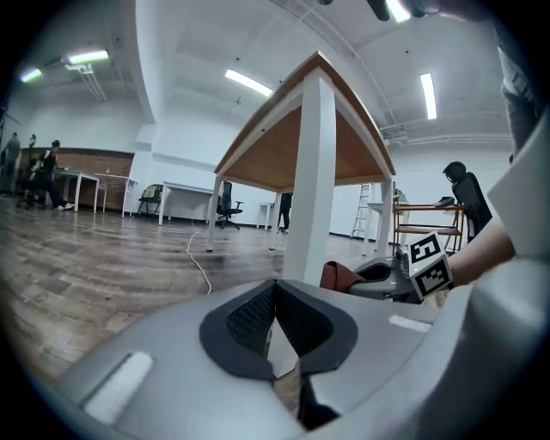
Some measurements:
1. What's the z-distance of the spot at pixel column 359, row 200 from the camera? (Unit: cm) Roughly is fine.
It's about 363 centimetres away.
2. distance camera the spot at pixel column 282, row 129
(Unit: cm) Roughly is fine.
Looks like 45 centimetres.
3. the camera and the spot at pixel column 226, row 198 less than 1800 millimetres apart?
No
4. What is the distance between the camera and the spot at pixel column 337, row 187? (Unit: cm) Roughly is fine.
That's 443 centimetres.
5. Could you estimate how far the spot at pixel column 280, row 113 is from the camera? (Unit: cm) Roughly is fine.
Looks like 31 centimetres.
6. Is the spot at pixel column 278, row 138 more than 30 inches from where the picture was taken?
No
